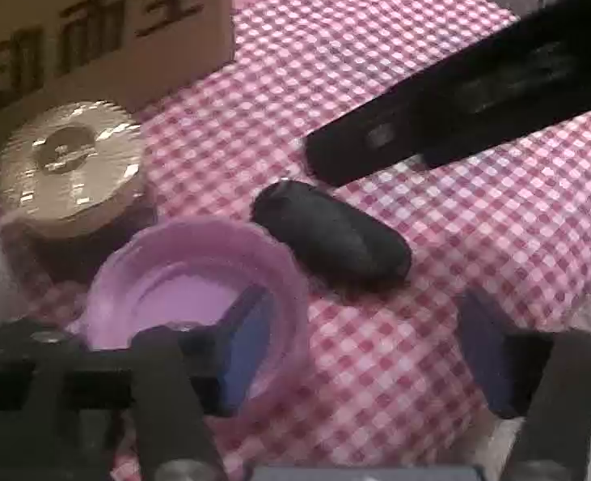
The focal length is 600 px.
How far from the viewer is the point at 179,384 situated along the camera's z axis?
0.087 meters

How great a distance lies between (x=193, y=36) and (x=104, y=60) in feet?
0.153

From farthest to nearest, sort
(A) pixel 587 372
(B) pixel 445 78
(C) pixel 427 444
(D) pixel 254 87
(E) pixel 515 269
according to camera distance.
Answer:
1. (D) pixel 254 87
2. (E) pixel 515 269
3. (C) pixel 427 444
4. (B) pixel 445 78
5. (A) pixel 587 372

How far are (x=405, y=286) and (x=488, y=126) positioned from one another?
11.2cm

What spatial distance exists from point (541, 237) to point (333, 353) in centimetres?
9.8

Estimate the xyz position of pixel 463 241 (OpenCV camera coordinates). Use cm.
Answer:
(6.6, 0.1, 23.1)

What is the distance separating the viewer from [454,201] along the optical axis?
0.800ft

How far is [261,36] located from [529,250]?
18.3 cm

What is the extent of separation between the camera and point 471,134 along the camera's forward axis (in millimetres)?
122

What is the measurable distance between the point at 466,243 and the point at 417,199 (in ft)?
0.093

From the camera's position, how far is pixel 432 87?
0.396ft

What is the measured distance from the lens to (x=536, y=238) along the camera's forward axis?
0.231 meters

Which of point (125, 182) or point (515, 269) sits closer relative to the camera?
point (125, 182)

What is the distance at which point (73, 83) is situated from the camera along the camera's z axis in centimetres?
24.2

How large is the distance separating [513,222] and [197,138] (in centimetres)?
14.3

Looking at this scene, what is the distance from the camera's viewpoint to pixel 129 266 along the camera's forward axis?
0.682 ft

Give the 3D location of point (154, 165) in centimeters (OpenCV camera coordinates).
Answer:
(-6.3, -3.2, 26.0)

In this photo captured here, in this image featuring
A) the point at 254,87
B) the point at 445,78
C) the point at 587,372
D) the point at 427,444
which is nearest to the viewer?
the point at 587,372

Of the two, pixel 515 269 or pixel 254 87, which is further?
pixel 254 87

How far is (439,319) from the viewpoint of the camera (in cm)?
21.2

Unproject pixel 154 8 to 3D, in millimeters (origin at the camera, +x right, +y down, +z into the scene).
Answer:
(-63, -98, 244)

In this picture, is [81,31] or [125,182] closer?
[125,182]

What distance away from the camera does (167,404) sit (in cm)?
8.1
